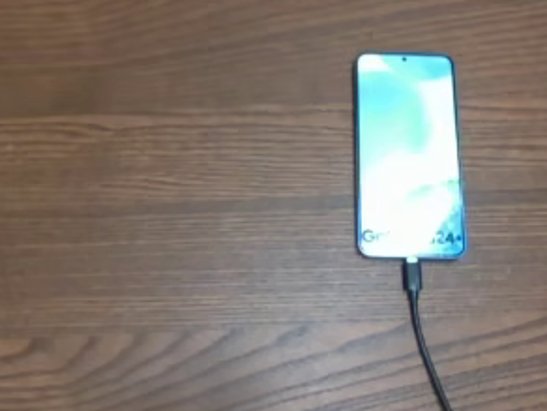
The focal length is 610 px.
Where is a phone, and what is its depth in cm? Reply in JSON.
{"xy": [411, 218], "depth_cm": 43.1}
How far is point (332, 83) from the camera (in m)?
0.464
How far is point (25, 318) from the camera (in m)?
0.411
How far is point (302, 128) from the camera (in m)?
0.454
